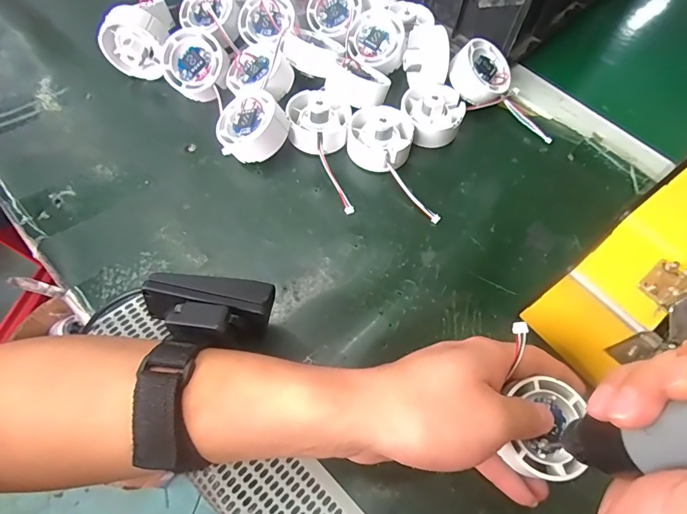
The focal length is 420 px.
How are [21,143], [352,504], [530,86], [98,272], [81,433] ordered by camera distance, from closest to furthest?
[81,433], [352,504], [98,272], [21,143], [530,86]

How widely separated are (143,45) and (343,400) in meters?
0.359

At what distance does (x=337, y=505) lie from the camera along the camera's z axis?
241 mm

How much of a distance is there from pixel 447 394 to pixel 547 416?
0.073 m

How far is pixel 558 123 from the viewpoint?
1.270 ft

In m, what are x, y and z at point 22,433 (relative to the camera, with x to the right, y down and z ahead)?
(-0.151, 0.083, 0.200)

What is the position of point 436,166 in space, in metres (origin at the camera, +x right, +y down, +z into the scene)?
(0.082, -0.080, 0.372)

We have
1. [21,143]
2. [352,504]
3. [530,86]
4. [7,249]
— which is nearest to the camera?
[352,504]

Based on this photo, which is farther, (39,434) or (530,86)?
(530,86)

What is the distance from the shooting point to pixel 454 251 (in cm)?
31.9

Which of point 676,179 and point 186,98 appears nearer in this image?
point 676,179

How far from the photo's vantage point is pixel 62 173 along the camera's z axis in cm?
35.0

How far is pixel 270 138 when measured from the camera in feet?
1.093

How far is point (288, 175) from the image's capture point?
13.99 inches

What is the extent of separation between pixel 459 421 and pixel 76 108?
404mm

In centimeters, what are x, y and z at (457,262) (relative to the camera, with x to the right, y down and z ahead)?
(8.5, 0.4, 31.3)

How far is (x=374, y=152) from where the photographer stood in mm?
350

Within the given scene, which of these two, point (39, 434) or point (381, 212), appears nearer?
point (39, 434)

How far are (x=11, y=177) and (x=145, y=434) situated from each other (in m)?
0.270

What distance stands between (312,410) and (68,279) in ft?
0.697

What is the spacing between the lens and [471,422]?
187mm

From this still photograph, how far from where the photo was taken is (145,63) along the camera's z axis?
38.5cm

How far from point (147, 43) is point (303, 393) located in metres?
0.349
